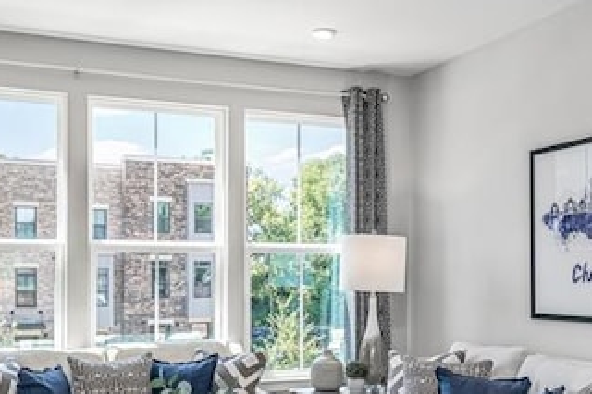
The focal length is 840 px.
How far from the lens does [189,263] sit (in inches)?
205

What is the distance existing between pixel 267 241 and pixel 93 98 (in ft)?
4.48

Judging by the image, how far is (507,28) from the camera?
15.2ft

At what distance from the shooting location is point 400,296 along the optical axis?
5.61 m

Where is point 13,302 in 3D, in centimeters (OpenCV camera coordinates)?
(-160, 60, 481)

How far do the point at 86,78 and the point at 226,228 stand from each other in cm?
121

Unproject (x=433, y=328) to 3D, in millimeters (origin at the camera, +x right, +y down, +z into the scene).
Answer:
(891, 847, 5341)

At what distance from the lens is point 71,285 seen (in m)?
4.87

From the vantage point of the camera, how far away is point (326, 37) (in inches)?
192

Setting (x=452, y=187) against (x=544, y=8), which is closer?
(x=544, y=8)

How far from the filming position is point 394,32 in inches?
187

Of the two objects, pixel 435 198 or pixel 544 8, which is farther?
pixel 435 198

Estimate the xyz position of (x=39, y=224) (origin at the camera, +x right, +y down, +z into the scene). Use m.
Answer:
(-1.47, 0.16, 4.91)

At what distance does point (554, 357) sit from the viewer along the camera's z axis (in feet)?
13.3

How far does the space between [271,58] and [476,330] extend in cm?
211

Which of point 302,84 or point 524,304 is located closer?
point 524,304

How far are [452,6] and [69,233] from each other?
2.48 metres

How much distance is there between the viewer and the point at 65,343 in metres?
4.85

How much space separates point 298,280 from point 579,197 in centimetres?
203

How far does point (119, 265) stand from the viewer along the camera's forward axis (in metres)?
5.03

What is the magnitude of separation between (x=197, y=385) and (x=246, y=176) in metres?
1.53
